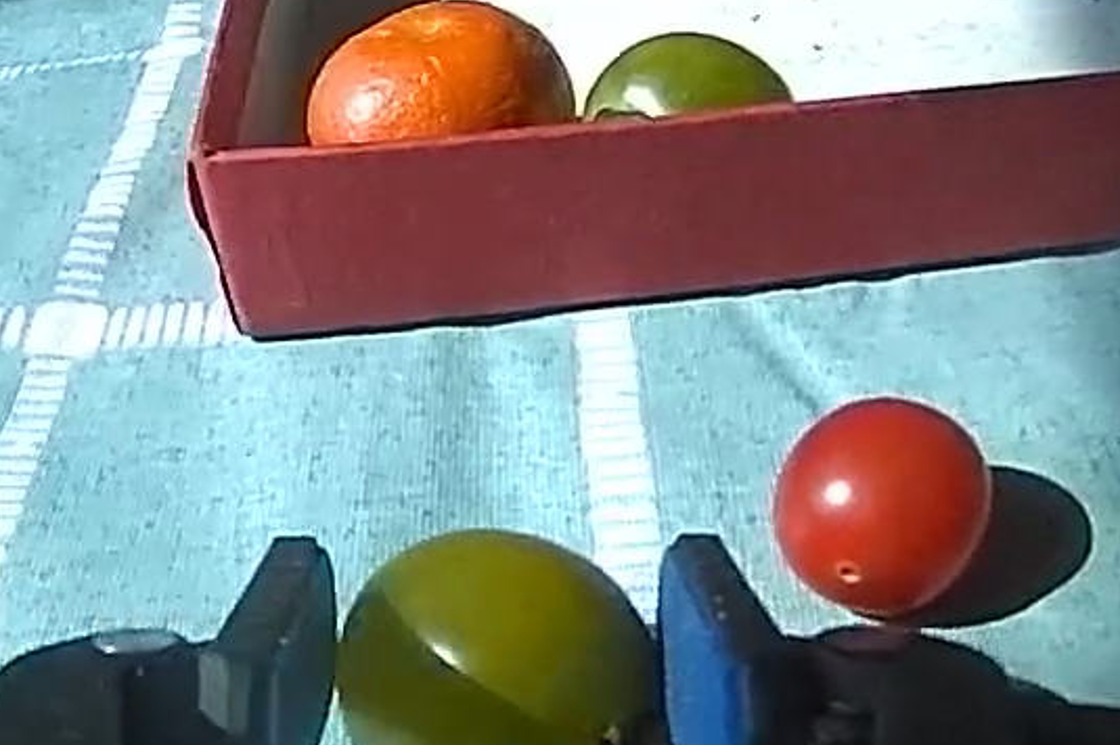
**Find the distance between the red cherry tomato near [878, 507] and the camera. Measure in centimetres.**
The camera is 17.3 cm from the red cherry tomato near [878, 507].

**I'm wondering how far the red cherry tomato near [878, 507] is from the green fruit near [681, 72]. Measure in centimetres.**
roughly 8.8 cm

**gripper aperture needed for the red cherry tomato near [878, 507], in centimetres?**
It's about 2.6 cm across.

